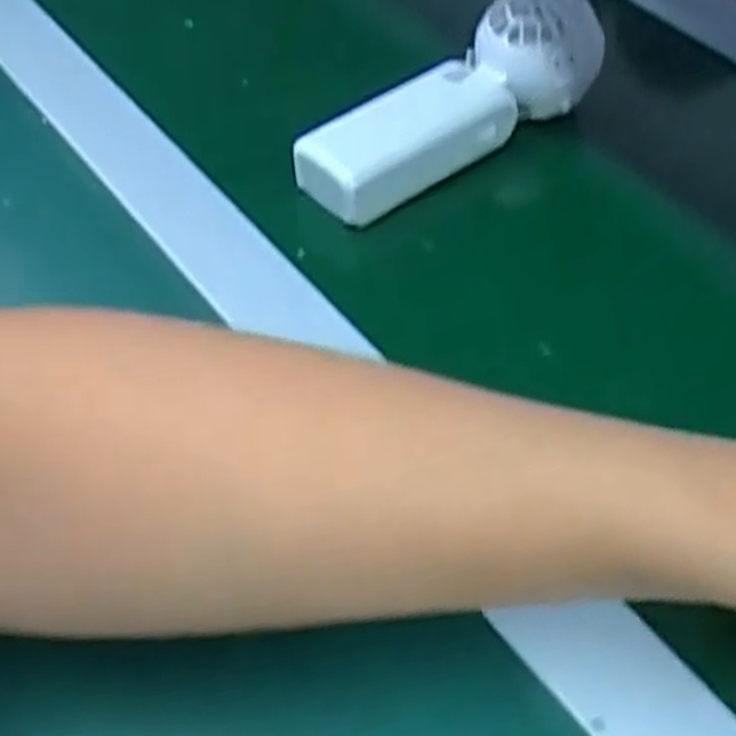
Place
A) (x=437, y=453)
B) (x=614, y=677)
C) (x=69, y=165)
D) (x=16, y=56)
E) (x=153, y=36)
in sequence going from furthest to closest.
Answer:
(x=153, y=36), (x=16, y=56), (x=69, y=165), (x=614, y=677), (x=437, y=453)

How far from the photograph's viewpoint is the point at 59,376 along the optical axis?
25.0 cm

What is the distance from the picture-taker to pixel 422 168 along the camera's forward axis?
0.448 m

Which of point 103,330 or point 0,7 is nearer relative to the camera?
point 103,330

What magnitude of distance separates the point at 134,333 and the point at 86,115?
255 millimetres

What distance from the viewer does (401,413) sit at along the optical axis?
0.813 feet

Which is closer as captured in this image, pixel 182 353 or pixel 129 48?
pixel 182 353

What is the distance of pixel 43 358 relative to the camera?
24.9cm

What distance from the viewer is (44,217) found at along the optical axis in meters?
0.434

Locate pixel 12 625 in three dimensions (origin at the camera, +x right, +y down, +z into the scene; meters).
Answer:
(-0.094, 0.068, 0.255)

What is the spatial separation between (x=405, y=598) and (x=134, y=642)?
7.6 centimetres

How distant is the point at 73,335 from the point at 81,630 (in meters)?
0.080

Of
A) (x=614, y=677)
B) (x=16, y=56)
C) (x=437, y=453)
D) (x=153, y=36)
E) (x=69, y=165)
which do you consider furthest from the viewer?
(x=153, y=36)

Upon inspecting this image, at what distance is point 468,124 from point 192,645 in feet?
0.932

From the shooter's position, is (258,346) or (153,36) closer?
(258,346)

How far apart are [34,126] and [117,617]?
0.943ft

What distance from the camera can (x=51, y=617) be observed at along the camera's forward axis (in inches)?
10.10

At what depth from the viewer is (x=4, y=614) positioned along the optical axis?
25.2 centimetres

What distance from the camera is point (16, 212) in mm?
432

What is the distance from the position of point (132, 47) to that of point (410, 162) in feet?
1.319

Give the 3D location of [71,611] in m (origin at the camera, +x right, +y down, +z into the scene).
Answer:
(-0.079, 0.065, 0.256)

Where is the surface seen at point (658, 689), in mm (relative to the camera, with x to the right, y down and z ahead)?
(88, 97, 282)

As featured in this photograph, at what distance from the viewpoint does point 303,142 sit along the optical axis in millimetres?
443
